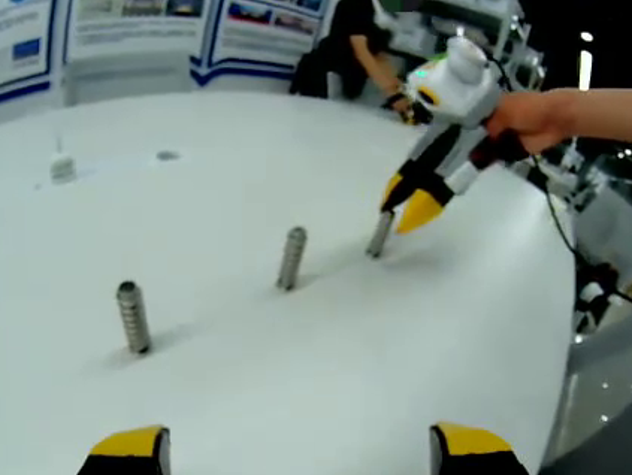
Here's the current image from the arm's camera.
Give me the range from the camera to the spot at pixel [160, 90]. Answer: 87.8 cm.
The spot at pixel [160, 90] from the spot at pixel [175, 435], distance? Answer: 104.7 cm.
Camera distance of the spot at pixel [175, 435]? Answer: 14.0 cm.
